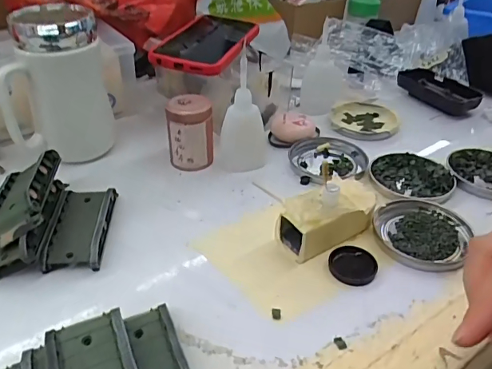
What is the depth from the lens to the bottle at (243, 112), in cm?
43.7
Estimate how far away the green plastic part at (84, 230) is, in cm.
36.7
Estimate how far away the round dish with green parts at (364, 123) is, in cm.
53.8
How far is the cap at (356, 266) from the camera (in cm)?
34.4
